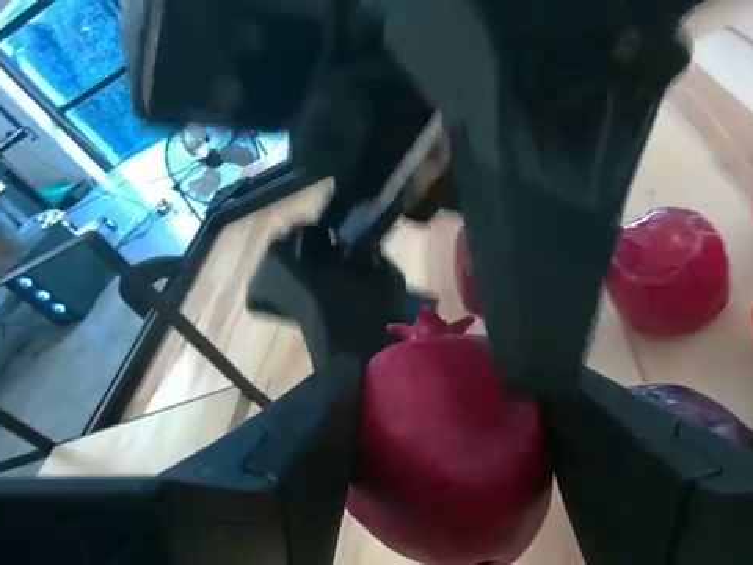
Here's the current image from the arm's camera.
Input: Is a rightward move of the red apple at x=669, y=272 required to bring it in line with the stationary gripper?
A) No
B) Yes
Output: A
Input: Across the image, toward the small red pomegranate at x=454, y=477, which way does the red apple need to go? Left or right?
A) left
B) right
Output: A
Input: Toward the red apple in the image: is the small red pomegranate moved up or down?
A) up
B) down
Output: A
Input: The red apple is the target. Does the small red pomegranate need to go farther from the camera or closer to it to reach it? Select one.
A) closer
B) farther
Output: B
